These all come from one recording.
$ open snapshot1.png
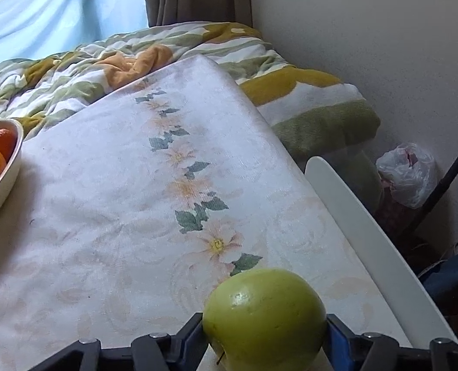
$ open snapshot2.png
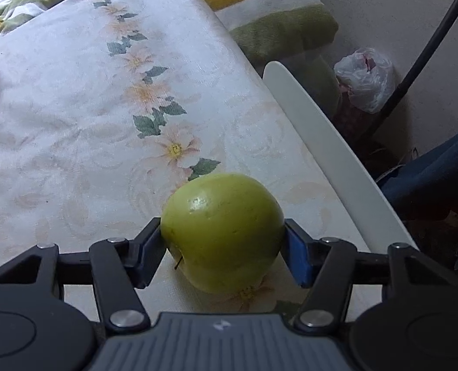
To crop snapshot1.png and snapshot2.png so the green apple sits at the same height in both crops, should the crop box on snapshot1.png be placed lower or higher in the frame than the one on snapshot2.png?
Lower

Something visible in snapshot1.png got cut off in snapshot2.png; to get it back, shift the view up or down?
Up

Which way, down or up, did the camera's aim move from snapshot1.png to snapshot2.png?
Down

